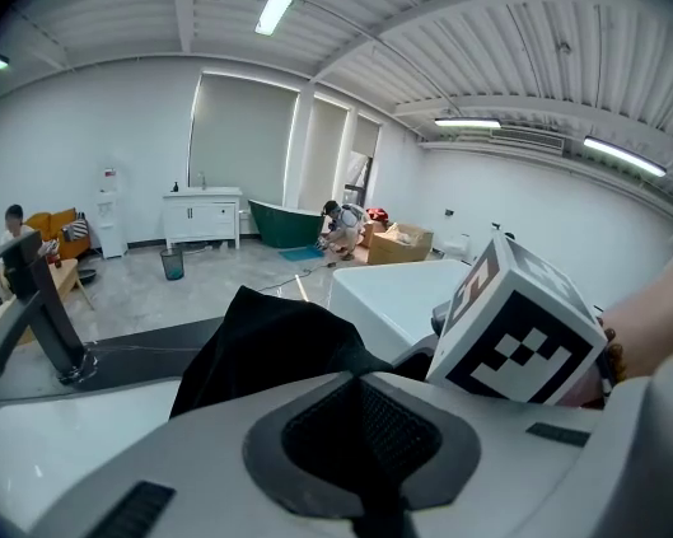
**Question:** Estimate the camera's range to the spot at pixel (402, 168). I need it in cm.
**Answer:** 428.5 centimetres

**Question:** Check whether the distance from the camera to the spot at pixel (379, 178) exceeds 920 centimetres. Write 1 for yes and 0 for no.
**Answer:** 0

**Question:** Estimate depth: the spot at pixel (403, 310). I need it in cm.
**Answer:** 74.7 centimetres

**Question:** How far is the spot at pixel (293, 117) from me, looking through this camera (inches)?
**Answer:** 111.3 inches

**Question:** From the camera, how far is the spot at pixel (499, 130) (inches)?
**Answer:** 91.6 inches

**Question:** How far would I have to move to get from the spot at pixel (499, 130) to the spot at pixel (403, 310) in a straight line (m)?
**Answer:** 4.059 metres

